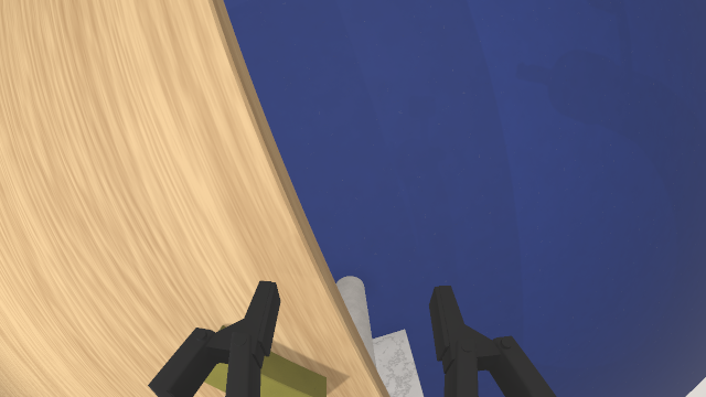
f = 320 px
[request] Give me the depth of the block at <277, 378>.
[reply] 202 mm
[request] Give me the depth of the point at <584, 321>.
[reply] 1122 mm
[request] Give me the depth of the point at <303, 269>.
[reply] 199 mm
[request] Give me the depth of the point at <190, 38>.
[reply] 149 mm
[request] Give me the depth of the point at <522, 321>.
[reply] 1072 mm
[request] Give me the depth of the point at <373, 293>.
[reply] 973 mm
